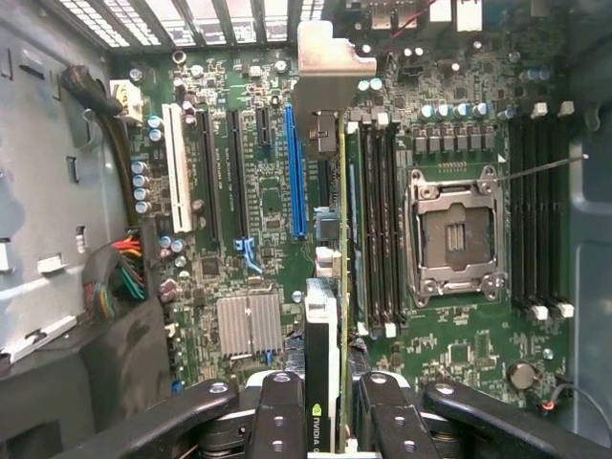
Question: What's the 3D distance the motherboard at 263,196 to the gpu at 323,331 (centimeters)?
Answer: 16.3 cm

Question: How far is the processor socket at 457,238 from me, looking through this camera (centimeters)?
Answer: 28.1 cm

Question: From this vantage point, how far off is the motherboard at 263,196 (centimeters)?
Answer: 27.1 cm

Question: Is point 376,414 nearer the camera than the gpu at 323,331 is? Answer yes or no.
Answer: yes

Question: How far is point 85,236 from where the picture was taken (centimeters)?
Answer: 21.3 cm

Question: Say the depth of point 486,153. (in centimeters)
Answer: 27.8 cm

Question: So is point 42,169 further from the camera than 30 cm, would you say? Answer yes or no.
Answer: no

